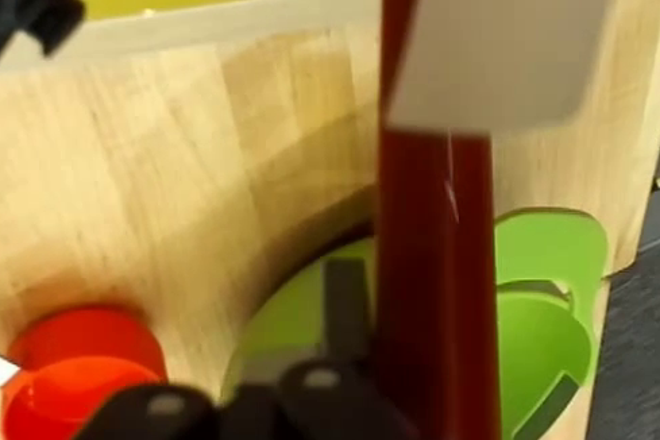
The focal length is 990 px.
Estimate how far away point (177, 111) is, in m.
0.383
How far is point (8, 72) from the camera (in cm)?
34.1
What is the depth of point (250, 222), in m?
0.444
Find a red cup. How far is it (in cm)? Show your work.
Location: (84, 354)
Opposite edges: (0, 425), (139, 323)
Span in the image = sqrt((139 - 0)**2 + (425 - 323)**2) = 172 px
Actual span ~ 7.2 cm
Distance from the camera = focal length * actual span / span in the image = 990 * 7.2 / 172 = 41.4 cm
